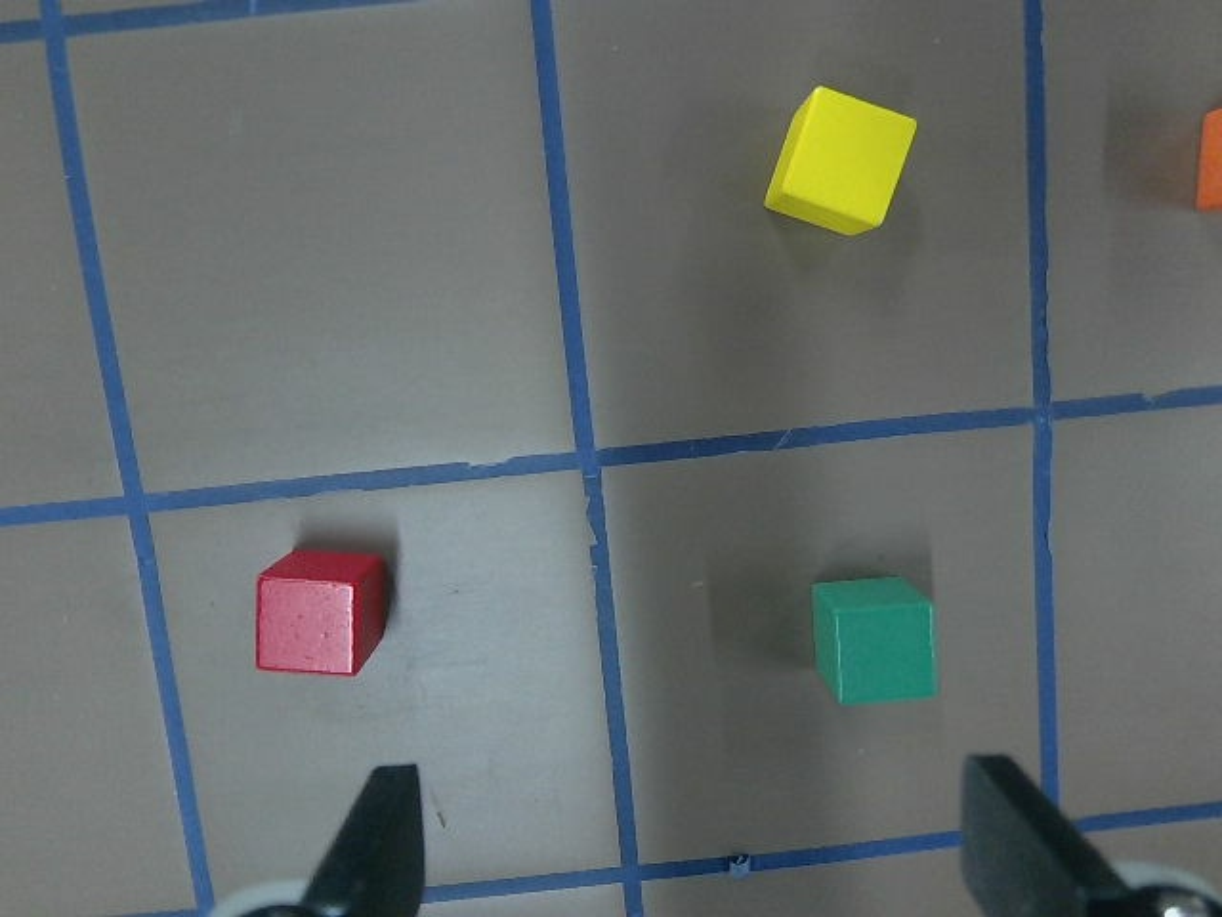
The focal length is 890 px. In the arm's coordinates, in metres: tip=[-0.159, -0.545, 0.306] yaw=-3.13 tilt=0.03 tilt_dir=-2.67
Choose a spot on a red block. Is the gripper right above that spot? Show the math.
Red block: at (319, 602)
Going straight down, the gripper lands at: (628, 512)
Error right in the picture ≈ -0.149 m
Error up in the picture ≈ -0.032 m
Picture right, in the arm's axes = (cos(yaw), sin(yaw)) = (cos(-3.13), sin(-3.13)) = (-1.000, -0.012)
Picture up, in the arm's axes = (-sin(yaw), cos(yaw)) = (0.012, -1.000)
Move = error right × picture right + error up × picture up = -0.149 × (-1.000, -0.012) + (-0.032) × (0.012, -1.000) = (0.149, 0.034) m
Target = tip + move = (-0.159, -0.545) + (0.149, 0.034) = (-0.010, -0.511) m
Length of the move = √(0.149² + 0.034²) = 0.153 m
Lined up (within 0.02 m)? 0.153 ≥ 0.02, so no
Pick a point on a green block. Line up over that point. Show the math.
Green block: at (875, 631)
Going straight down, the gripper lands at: (628, 512)
Error right in the picture ≈ 0.117 m
Error up in the picture ≈ -0.054 m
Picture right, in the arm's axes = (cos(yaw), sin(yaw)) = (cos(-3.13), sin(-3.13)) = (-1.000, -0.012)
Picture up, in the arm's axes = (-sin(yaw), cos(yaw)) = (0.012, -1.000)
Move = error right × picture right + error up × picture up = 0.117 × (-1.000, -0.012) + (-0.054) × (0.012, -1.000) = (-0.118, 0.053) m
Target = tip + move = (-0.159, -0.545) + (-0.118, 0.053) = (-0.277, -0.492) m
Length of the move = √((-0.118)² + 0.053²) = 0.129 m
Already lined up (within 0.02 m)? 0.129 ≥ 0.02, so no
